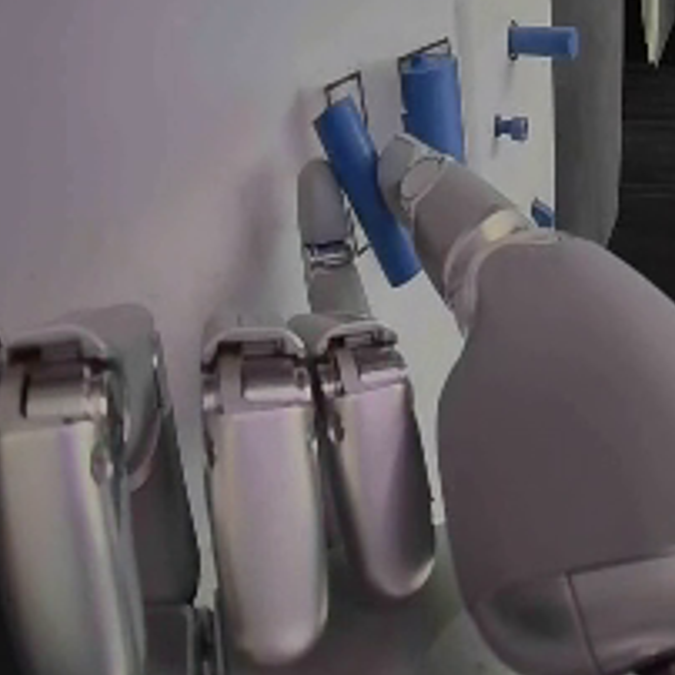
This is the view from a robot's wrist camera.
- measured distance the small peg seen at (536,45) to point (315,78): 6.4 inches
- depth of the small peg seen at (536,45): 9.0 inches
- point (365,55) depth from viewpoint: 6.6 inches
